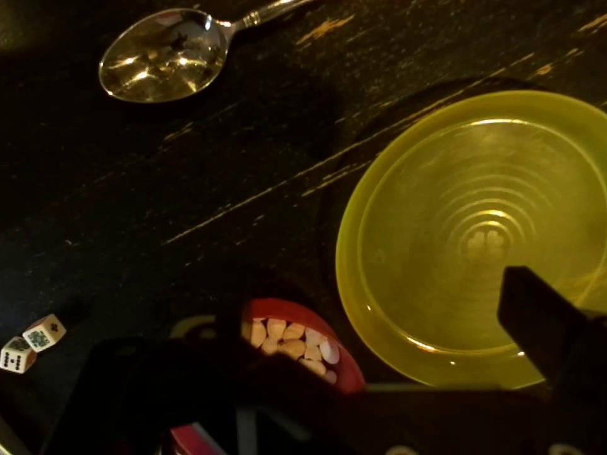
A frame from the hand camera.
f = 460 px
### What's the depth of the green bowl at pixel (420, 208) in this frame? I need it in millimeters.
277 millimeters.

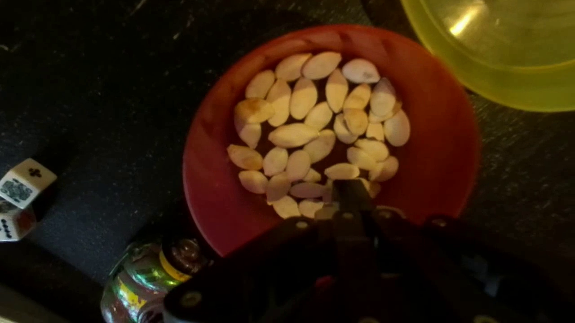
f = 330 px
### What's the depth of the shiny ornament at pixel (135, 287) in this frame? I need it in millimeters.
167 millimeters.

